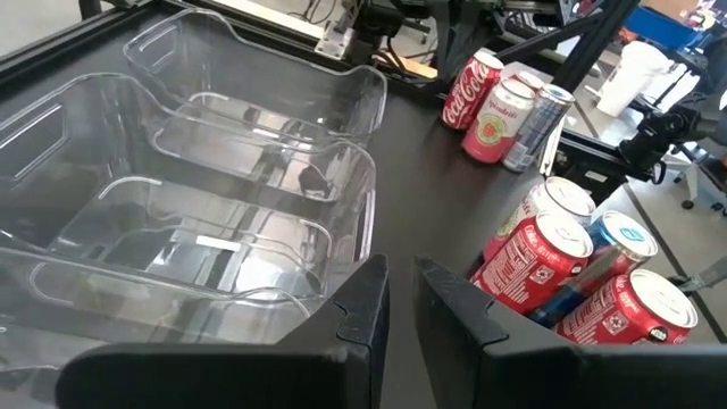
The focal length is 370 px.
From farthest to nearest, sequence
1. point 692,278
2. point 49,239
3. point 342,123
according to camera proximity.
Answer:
point 692,278 > point 342,123 > point 49,239

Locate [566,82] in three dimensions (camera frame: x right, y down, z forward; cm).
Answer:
(37.0, -23.2, 67.5)

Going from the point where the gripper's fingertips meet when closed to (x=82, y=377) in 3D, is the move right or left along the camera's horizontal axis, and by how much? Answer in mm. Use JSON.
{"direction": "left", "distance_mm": 36}

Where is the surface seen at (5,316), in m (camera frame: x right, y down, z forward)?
(-0.252, 0.076, 0.254)

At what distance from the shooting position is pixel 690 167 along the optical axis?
10.219 ft

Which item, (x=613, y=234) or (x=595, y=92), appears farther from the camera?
(x=595, y=92)

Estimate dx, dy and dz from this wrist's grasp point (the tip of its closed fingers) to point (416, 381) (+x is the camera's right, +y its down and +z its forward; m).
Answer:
(0.034, 0.135, 0.215)

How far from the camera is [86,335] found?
269 millimetres

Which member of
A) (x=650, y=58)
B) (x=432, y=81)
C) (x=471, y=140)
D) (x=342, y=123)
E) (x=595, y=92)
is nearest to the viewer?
(x=342, y=123)

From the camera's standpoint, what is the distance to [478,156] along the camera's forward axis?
629 mm

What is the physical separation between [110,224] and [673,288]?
506 mm

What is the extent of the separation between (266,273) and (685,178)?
4.009 metres

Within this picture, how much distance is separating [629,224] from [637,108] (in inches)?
165.34

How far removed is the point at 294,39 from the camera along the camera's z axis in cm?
74.9

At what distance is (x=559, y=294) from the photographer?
0.378 meters

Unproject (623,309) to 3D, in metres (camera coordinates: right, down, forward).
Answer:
(0.213, 0.085, 0.302)

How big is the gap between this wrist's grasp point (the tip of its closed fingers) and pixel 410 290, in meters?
0.294

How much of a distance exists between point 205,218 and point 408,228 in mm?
232

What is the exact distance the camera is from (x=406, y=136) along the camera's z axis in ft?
1.995

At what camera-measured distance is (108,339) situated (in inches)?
10.75

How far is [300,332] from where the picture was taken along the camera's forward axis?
0.204 ft

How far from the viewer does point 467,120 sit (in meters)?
0.672

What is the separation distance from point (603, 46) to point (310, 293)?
671 mm

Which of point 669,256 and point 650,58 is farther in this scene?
point 650,58

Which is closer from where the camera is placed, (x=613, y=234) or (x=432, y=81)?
(x=613, y=234)

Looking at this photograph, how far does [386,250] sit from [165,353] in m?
0.391

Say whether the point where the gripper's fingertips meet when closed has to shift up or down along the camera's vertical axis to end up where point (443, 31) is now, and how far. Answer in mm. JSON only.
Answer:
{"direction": "up", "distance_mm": 199}
